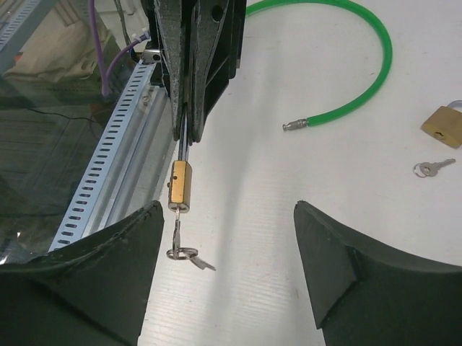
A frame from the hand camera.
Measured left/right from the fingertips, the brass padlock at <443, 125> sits 26 centimeters right.
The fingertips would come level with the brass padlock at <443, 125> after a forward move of 18 centimeters.
